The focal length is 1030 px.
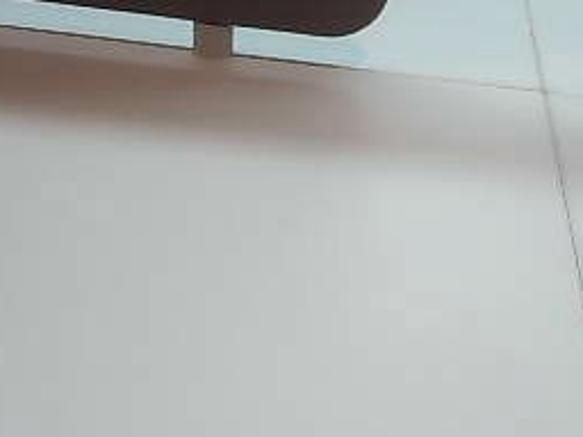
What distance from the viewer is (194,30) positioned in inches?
24.65

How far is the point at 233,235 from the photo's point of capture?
44.7cm

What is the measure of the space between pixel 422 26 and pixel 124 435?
1.463ft

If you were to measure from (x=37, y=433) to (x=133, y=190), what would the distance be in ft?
0.543

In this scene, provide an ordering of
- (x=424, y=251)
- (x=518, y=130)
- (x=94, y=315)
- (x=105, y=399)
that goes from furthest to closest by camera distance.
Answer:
(x=518, y=130)
(x=424, y=251)
(x=94, y=315)
(x=105, y=399)

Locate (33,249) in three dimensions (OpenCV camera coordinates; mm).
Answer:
(-104, 13, 429)

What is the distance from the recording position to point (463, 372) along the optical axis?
1.215ft

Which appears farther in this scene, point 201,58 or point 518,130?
point 201,58

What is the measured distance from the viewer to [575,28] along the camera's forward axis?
725mm

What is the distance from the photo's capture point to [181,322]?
389 mm

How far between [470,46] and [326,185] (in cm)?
23.0

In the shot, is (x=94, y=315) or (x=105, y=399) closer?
(x=105, y=399)

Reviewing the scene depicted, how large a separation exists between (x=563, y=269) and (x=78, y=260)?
202 mm

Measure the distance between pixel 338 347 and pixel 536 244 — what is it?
12.3cm

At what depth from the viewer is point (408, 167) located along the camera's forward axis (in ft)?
1.692

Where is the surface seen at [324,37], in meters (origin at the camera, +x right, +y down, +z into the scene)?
(0.022, -0.116, 0.667)

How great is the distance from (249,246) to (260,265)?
15mm

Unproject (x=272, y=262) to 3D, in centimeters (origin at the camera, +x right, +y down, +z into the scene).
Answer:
(-0.8, 1.8, 43.0)

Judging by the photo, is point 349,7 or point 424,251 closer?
point 424,251

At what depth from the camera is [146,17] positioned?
66.8 centimetres

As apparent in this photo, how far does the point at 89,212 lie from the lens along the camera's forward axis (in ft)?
1.496

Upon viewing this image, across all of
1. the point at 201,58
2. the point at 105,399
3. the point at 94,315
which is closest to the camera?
the point at 105,399

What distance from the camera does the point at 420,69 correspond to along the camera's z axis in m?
0.636
